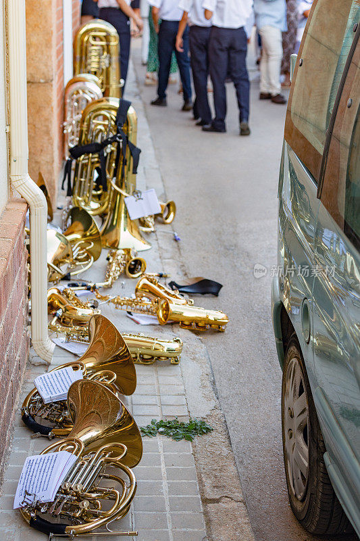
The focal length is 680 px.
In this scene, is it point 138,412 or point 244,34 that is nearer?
point 138,412

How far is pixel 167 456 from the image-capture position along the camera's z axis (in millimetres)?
2857

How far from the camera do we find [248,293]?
4.82m

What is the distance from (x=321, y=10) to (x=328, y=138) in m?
0.58

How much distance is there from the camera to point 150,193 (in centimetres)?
489

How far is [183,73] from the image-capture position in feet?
33.6

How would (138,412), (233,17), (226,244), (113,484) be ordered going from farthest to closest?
1. (233,17)
2. (226,244)
3. (138,412)
4. (113,484)

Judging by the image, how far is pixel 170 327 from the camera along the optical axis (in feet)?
13.5

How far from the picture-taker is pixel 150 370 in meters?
3.57

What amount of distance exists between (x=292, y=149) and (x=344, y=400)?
1.22 meters

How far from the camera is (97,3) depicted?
325 inches

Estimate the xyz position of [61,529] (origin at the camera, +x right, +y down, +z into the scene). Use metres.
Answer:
(-0.40, 0.87, 2.29)

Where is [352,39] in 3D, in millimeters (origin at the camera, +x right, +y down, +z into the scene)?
(532, -710, 2094)

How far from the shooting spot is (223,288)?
16.0ft

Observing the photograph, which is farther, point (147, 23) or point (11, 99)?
point (147, 23)

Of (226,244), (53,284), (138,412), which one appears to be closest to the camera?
(138,412)

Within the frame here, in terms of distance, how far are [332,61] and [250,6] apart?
6843 mm

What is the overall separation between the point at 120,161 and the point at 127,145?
15cm

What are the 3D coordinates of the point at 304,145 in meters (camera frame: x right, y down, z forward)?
(0.46, -0.46, 2.49)

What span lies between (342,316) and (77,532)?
1.17 metres

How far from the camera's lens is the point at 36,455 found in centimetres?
260

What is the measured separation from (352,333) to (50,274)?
108 inches
